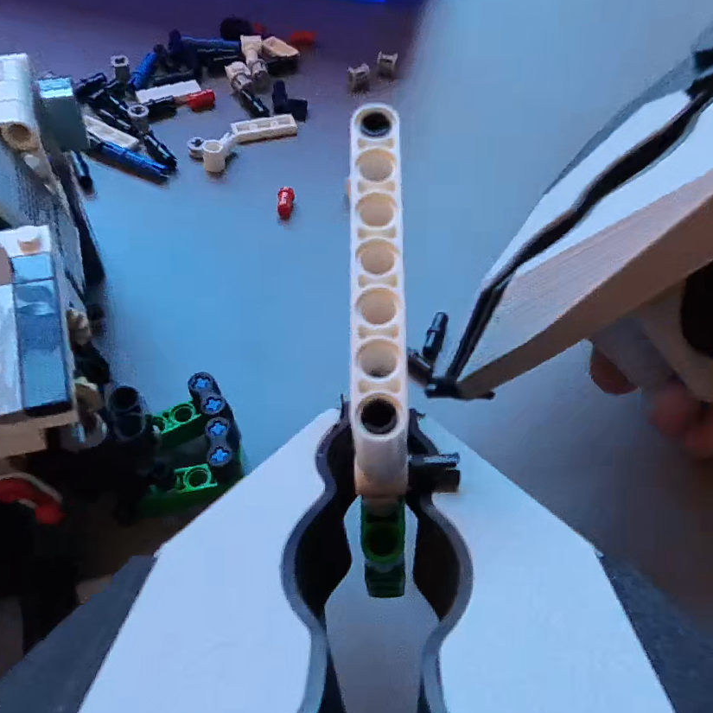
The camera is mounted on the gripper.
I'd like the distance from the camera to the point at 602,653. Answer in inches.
around 2.9 in

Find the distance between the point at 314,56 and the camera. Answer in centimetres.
around 32.8 cm

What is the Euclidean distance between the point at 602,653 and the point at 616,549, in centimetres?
around 11.6 cm

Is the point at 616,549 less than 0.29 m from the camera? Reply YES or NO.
YES

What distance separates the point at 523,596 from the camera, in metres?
around 0.084 m

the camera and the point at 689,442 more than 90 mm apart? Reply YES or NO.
YES

